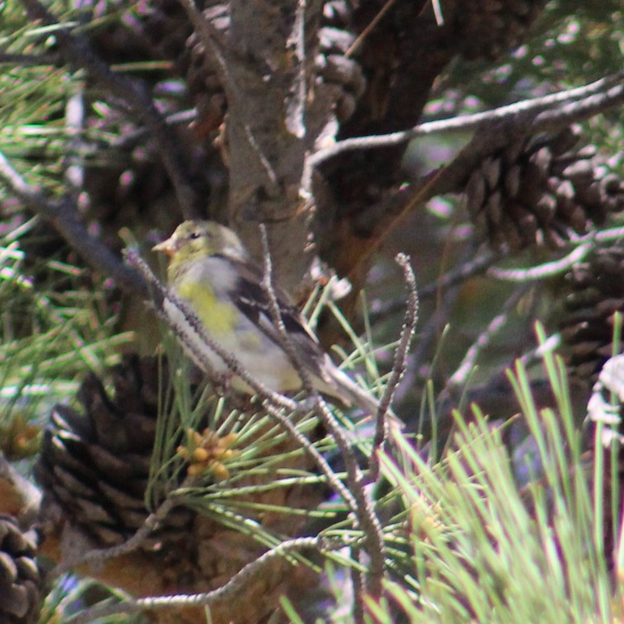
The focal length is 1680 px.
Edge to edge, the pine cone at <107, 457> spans 0.08 metres.
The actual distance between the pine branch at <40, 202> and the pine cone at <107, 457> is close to 0.13 metres.
